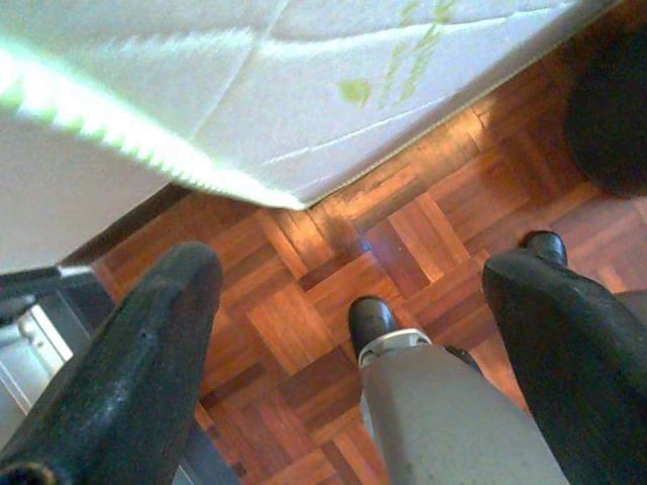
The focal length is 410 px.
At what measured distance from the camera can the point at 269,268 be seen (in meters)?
0.67

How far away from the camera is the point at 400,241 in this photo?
2.153 ft

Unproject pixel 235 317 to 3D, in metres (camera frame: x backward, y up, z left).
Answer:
(-0.678, -0.127, 0.145)

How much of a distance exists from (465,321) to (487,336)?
0.147 ft

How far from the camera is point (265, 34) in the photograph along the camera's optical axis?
13.0 cm

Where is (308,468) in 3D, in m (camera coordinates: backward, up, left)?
(-0.687, -0.385, 0.023)

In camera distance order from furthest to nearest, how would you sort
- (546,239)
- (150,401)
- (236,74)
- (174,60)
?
(546,239) > (236,74) > (174,60) > (150,401)

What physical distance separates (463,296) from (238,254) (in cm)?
37.3

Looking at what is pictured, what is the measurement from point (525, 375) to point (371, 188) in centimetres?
58.4

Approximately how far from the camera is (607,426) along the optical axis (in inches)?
2.44

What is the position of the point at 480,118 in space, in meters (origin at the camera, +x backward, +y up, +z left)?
(-0.642, 0.196, -0.252)

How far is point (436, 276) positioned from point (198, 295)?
0.61 meters

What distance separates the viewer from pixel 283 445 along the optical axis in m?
0.69

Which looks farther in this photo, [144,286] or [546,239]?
[546,239]

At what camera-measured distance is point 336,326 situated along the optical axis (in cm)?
66.9

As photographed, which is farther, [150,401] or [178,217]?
[178,217]

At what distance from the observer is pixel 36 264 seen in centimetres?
56.4

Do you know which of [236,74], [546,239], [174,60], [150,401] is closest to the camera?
[150,401]

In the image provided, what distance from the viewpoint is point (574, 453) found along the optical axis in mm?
70

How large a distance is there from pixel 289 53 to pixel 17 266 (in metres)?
0.56

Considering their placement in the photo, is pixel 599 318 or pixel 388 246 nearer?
pixel 599 318

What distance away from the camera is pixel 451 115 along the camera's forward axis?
64.1 cm

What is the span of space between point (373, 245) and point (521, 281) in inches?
22.64
